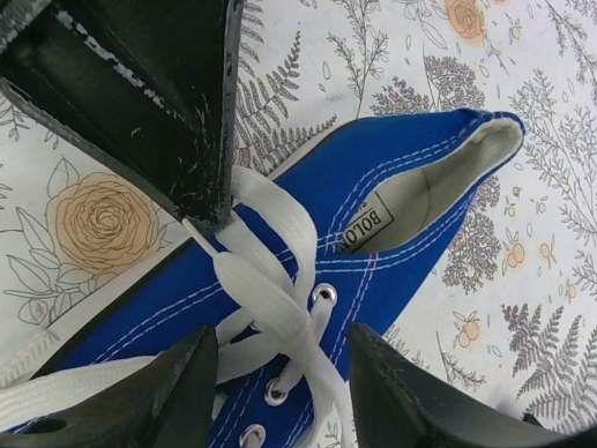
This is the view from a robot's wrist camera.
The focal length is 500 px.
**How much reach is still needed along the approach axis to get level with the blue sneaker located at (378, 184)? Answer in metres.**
0.054

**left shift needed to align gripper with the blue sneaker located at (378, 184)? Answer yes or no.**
No.

